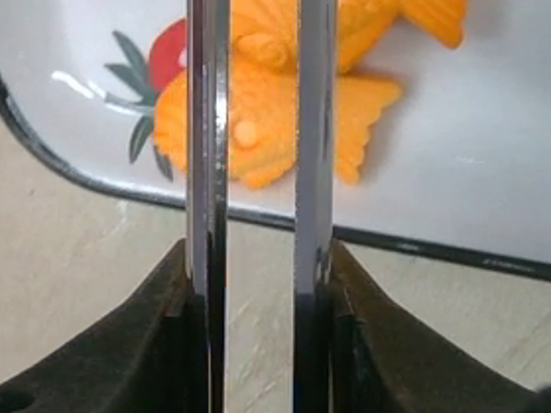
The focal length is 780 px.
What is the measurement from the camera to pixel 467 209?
19.6 cm

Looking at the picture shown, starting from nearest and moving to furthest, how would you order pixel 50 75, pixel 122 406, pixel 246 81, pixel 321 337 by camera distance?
pixel 122 406 → pixel 321 337 → pixel 246 81 → pixel 50 75

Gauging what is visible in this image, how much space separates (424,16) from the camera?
0.169 m

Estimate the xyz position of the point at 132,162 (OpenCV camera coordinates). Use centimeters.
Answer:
(-4.0, -1.3, 21.7)

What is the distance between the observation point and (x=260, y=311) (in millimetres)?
240

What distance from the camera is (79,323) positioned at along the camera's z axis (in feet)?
0.884

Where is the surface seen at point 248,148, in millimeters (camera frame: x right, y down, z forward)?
(-7, -15, 192)

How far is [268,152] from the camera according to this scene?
0.192 meters

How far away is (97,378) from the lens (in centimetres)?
8.2

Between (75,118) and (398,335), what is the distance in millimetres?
150

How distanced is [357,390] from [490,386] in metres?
0.014

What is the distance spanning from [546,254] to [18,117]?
0.484ft

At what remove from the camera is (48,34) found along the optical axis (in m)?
0.216

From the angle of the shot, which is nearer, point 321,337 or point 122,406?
point 122,406

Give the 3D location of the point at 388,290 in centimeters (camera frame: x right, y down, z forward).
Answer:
(3.2, 2.3, 22.0)

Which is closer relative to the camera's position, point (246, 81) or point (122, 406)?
point (122, 406)

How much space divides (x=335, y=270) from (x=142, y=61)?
113 mm

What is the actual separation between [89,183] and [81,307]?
0.065 meters

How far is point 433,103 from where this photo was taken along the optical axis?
0.189 meters

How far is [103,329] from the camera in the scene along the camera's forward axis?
3.90 inches

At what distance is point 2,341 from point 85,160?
10.5 centimetres

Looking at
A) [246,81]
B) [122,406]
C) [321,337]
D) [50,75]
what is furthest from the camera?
[50,75]
